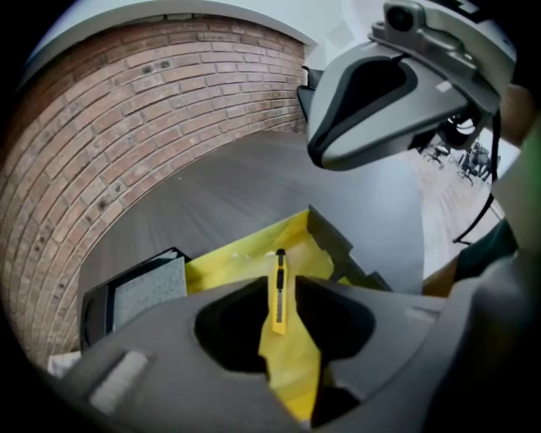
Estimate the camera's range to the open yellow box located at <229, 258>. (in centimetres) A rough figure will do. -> I'd estimate 17 centimetres.
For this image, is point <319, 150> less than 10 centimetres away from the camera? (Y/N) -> Y
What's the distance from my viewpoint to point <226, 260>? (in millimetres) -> Estimated at 167 millimetres.
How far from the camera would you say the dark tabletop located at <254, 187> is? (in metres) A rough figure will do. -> Estimated at 0.31 metres.
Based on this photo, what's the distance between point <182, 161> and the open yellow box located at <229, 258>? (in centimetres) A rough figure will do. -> Around 56 centimetres.
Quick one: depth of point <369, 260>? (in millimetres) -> Close to 163 millimetres.
